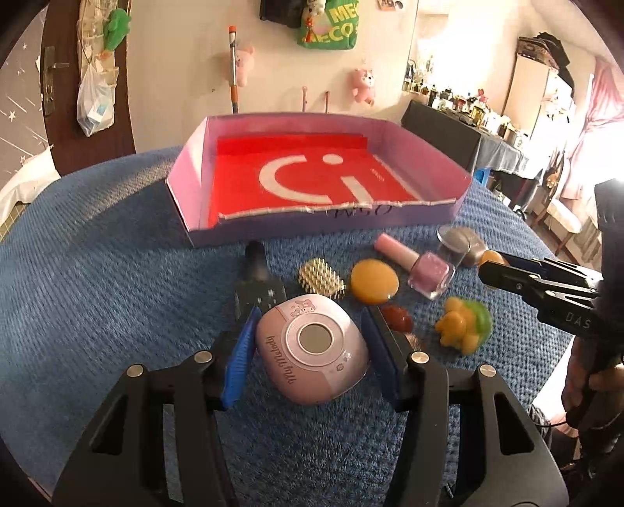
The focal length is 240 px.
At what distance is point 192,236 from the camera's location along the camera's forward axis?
0.187 meters

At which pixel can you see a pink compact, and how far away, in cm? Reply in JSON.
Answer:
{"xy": [312, 353], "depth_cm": 9.2}

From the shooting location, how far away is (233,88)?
992 millimetres

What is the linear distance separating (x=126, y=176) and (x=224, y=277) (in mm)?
288

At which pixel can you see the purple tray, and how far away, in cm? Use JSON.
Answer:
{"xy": [312, 226], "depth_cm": 21.4}

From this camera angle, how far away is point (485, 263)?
0.517 feet

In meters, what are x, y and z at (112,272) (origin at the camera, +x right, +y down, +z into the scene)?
(-0.181, 0.022, 0.166)

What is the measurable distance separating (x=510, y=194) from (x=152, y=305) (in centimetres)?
247.7

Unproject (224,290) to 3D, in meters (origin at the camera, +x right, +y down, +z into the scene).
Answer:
(-0.065, 0.031, 0.173)

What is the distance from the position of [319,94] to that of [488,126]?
134.7cm

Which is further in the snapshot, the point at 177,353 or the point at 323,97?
the point at 323,97

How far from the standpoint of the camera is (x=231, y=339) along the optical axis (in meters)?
0.086

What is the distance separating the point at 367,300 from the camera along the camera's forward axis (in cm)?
16.7

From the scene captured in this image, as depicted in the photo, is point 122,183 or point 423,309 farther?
point 122,183

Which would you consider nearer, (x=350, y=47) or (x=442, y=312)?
(x=442, y=312)

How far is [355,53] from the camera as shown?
1.084m

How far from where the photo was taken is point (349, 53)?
107.9 cm

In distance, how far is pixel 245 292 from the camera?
15.3 cm

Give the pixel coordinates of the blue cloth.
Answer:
(97, 293)

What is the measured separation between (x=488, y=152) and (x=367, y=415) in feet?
4.871
